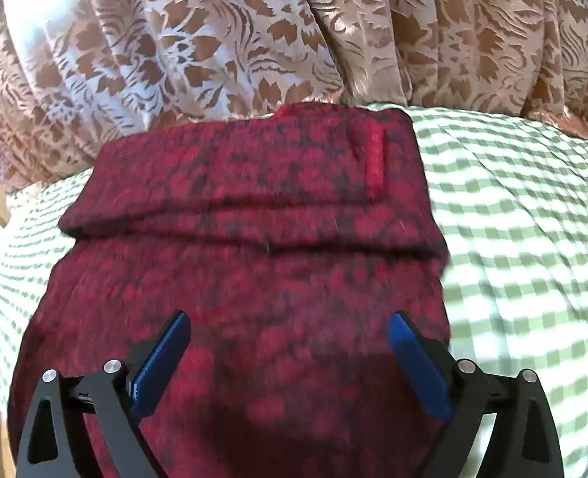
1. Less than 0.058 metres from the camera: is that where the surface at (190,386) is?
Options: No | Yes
No
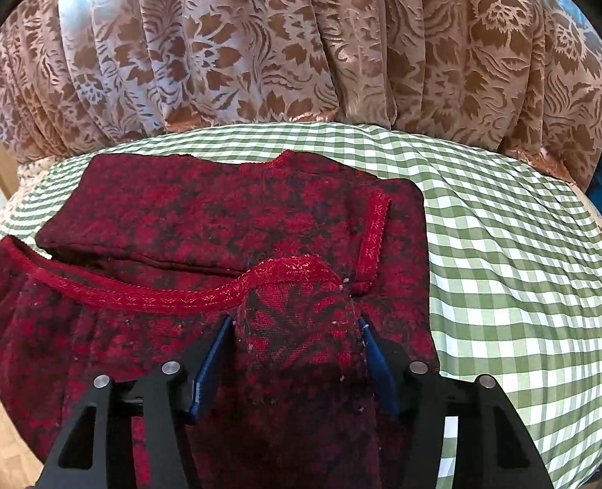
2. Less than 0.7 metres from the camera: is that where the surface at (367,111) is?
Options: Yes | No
Yes
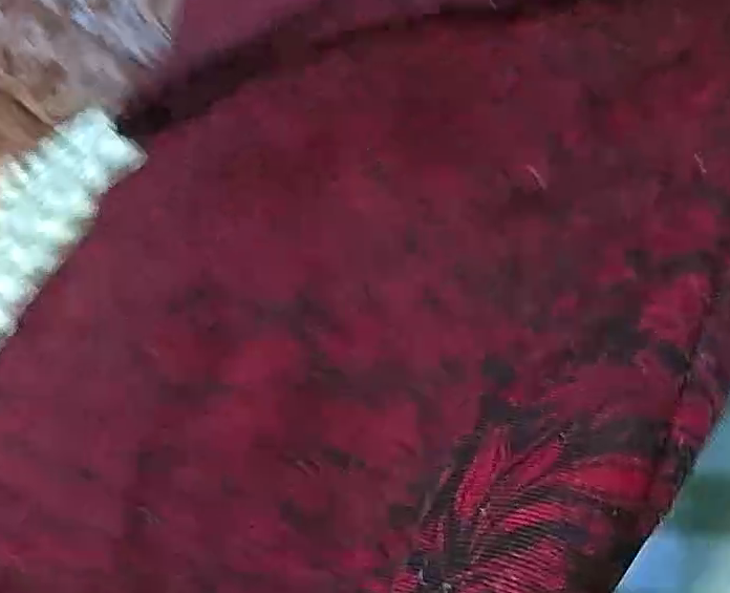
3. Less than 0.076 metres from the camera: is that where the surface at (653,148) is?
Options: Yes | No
No
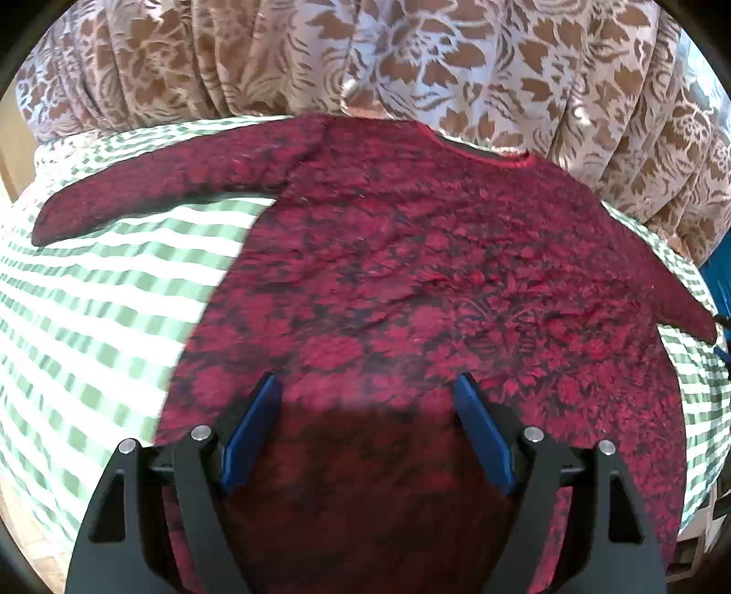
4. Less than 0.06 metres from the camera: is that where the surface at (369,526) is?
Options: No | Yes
No
